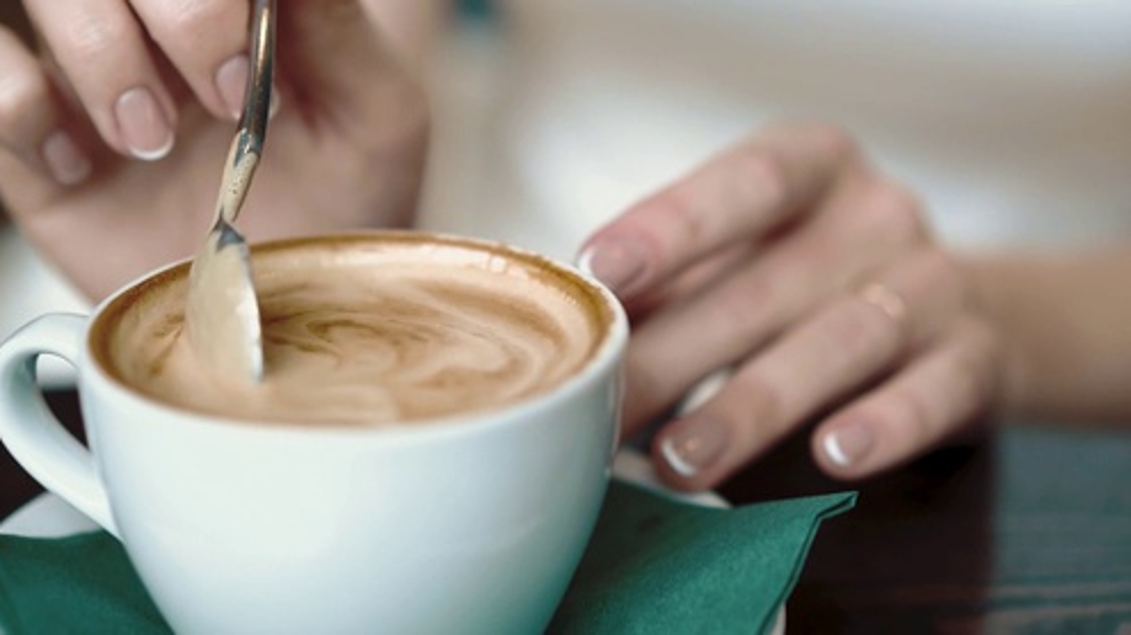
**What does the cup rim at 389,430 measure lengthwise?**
End to end, the cup rim at 389,430 spans about 3.6 inches.

